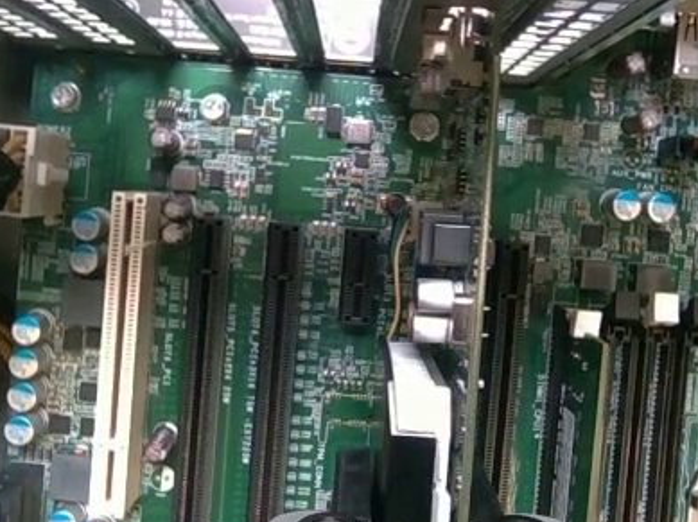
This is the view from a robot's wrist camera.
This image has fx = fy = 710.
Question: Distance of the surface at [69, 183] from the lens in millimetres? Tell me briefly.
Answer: 196 mm or so.

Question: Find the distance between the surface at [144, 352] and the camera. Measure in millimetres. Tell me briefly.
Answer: The camera is 196 mm from the surface at [144, 352].

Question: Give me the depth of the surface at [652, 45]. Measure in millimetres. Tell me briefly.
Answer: 184 mm, roughly.

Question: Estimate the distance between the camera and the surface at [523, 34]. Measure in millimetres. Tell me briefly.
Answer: I'd say 136 mm.

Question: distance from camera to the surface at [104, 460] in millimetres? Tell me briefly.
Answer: Depth: 190 mm.

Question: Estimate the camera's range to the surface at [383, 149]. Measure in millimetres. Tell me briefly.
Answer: 196 mm or so.

